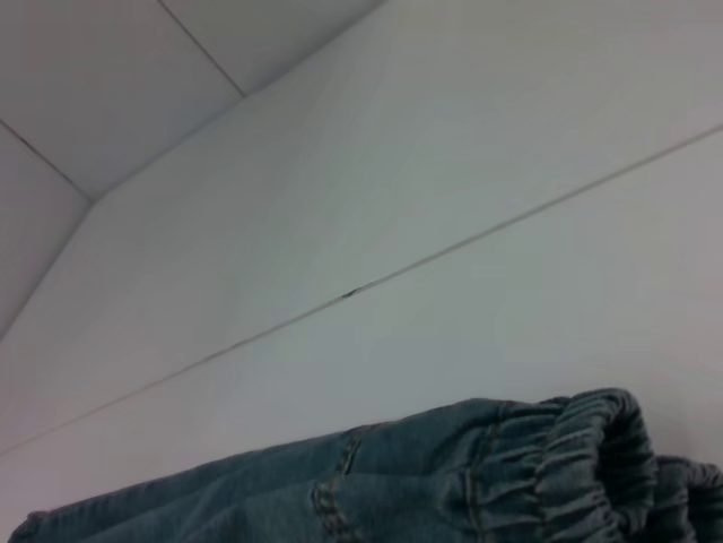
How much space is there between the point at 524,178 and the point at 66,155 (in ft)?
2.940

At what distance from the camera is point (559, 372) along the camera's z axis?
0.296 metres

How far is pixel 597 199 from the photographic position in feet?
1.170

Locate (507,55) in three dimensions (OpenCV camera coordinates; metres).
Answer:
(0.109, -0.171, 0.542)

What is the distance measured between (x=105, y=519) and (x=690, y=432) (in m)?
0.342

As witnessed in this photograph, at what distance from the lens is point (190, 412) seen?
0.483 metres

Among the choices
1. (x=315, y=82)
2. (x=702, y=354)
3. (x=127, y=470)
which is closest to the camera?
(x=702, y=354)

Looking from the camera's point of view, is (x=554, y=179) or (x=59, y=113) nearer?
(x=554, y=179)

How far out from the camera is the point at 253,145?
32.73 inches

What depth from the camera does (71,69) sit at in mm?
981

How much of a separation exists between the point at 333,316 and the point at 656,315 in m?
0.216

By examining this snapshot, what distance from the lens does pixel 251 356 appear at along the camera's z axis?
480 millimetres

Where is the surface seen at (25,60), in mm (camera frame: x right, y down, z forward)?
(-486, -301, 977)

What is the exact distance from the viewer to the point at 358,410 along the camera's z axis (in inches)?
14.39

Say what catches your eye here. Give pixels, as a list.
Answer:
- shorts (564, 463)

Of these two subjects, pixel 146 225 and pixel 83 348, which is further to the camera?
pixel 146 225

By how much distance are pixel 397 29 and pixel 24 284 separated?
2.165 feet

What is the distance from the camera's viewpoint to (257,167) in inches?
29.95
